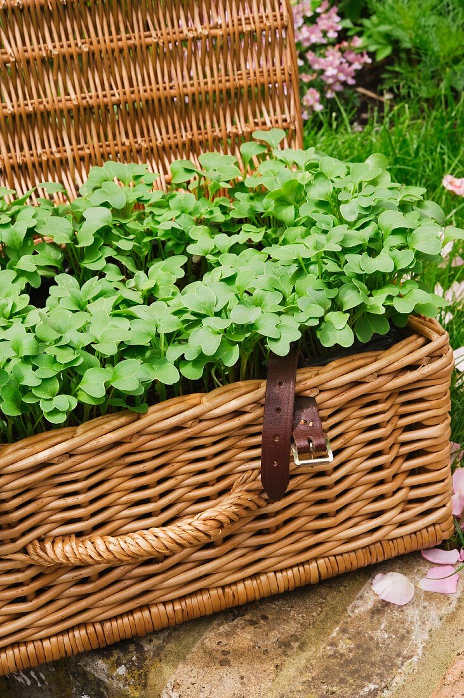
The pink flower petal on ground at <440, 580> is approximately 25 millimetres in width.
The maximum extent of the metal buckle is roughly 32 millimetres.
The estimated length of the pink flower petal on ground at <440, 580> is 38 millimetres.
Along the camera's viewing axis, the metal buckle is 856 millimetres out.
